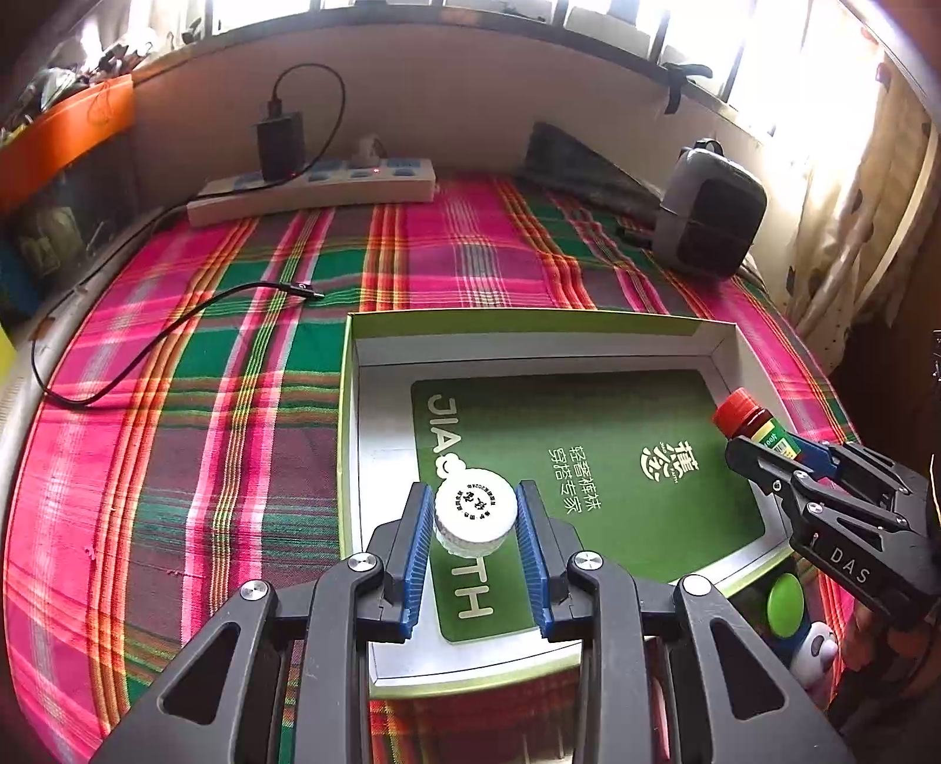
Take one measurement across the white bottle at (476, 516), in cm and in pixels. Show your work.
Physical size: about 3.0 cm
Endpoints: (476, 468), (476, 558)
Size in pixels = 558 - 468 = 90 px
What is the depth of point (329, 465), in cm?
14.4
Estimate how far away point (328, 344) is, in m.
0.183
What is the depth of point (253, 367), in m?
0.167
